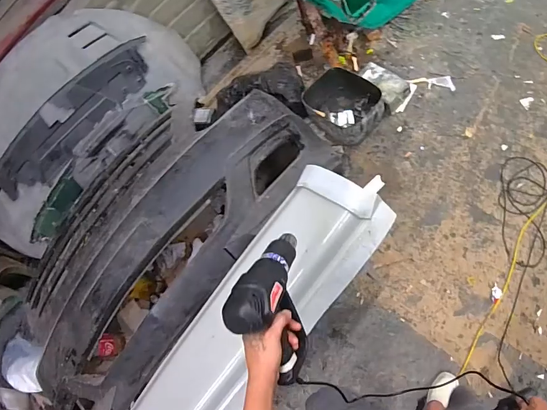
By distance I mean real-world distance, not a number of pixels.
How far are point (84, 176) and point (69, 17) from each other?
851 mm

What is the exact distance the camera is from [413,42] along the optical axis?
1861 mm

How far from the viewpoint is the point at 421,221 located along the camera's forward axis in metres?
1.498

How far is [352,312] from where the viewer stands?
1472 mm

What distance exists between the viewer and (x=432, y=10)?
192.4 centimetres

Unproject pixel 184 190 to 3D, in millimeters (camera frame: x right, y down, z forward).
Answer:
(-318, -53, 1332)

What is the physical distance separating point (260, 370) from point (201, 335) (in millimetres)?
481

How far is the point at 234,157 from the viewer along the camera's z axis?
54.77 inches

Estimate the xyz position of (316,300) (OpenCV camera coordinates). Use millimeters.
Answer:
(102, 234, 919)

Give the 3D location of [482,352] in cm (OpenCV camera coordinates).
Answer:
(77.1, 56.4, 121.1)

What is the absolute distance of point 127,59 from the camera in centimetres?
180.8

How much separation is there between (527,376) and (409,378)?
481mm

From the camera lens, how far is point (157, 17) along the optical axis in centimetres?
204.1

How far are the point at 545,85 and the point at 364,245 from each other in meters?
1.511

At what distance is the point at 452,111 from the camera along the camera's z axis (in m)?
1.631

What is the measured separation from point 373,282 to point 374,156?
574mm

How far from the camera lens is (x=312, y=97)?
5.669 ft

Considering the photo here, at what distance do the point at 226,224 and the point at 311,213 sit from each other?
504 millimetres
